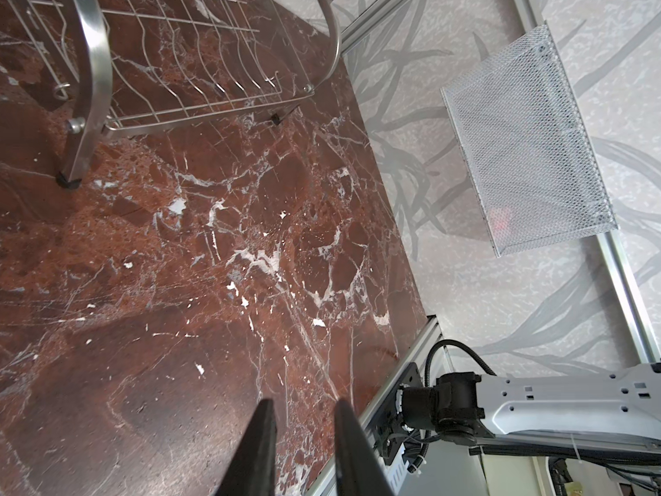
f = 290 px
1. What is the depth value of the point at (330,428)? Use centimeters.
39.7 centimeters
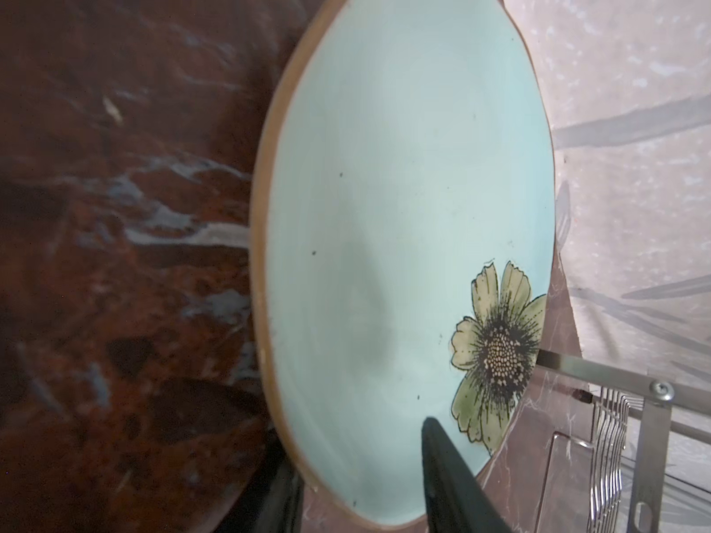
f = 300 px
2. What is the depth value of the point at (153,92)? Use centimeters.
6.8 centimeters
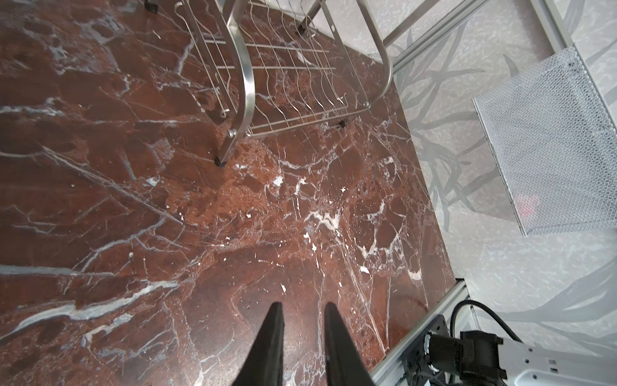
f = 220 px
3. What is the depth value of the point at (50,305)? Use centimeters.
19.0 centimeters
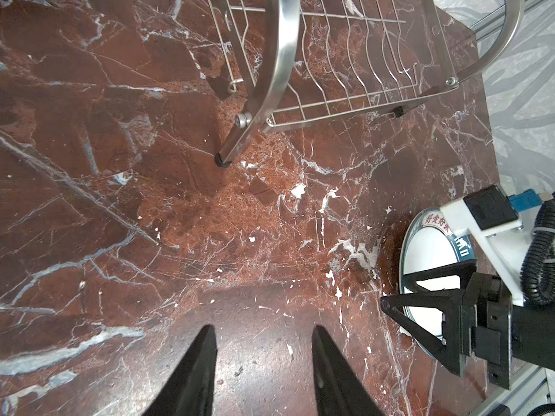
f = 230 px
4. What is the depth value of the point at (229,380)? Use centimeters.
20.9 centimeters
